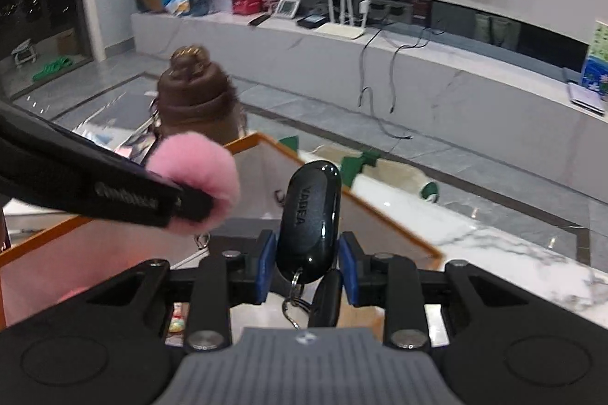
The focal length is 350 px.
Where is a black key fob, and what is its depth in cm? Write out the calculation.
Pixel: (307, 241)
Opposite edges: (281, 217), (337, 225)
Span in the image = √((337 − 281)² + (225 − 217)²) = 57 px
Actual span ≈ 2.3 cm
Depth = focal length × actual span / span in the image = 350 × 2.3 / 57 = 14.1 cm
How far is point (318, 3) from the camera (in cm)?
154.5
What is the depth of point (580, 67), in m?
1.055
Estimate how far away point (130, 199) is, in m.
0.113
